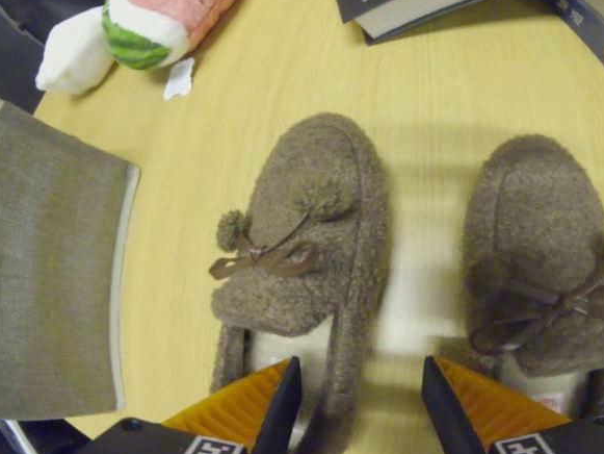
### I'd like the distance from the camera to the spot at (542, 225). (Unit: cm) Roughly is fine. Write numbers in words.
Twelve centimetres

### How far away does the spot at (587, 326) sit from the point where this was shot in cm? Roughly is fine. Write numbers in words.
Nine centimetres

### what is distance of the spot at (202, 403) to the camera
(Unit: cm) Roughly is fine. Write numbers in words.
Ten centimetres

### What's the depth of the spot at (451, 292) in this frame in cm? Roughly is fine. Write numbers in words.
Eighteen centimetres

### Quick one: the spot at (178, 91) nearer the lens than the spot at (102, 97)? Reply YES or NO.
YES

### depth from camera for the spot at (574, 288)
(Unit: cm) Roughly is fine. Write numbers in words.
Ten centimetres

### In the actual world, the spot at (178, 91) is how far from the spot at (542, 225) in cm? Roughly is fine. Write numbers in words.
Thirty-five centimetres

